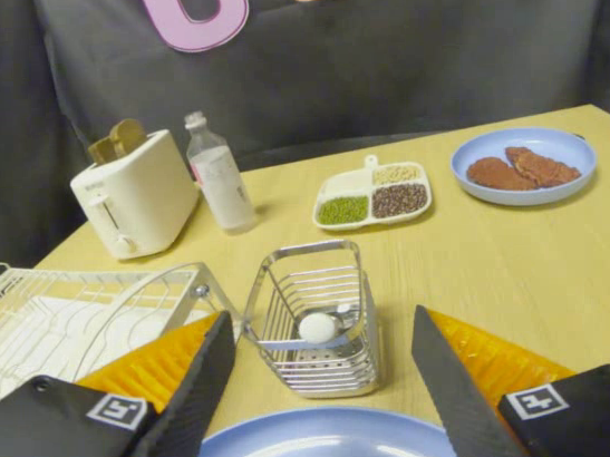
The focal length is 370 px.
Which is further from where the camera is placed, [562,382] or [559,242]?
[559,242]

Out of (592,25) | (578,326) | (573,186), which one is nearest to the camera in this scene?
(578,326)

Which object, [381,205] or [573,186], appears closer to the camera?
[573,186]

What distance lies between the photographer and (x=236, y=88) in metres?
0.74

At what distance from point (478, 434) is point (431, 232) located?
343 millimetres

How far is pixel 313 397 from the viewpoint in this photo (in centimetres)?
26.3

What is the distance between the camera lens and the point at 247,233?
51.5cm

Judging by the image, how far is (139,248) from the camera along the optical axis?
517 mm

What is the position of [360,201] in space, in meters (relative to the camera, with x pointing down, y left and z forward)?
(-0.040, -0.073, 0.476)

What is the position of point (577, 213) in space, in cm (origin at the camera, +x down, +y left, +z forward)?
(-0.6, -29.9, 32.3)

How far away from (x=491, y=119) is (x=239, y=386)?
0.69 meters

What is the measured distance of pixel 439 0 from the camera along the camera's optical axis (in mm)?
525

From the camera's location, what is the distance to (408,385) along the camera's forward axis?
0.25 m

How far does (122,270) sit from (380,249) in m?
0.40

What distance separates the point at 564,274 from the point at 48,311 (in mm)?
659

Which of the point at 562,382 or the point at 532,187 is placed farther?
the point at 532,187

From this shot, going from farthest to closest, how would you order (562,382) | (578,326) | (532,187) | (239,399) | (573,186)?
(532,187) > (573,186) > (239,399) > (578,326) > (562,382)

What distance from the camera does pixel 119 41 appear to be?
718 millimetres

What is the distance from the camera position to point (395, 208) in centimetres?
42.8

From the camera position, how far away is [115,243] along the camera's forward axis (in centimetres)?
51.6

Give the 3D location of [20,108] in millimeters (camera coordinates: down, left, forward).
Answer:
(-324, 777, 708)

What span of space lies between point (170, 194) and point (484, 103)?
622 millimetres

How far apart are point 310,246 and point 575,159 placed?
0.38 meters
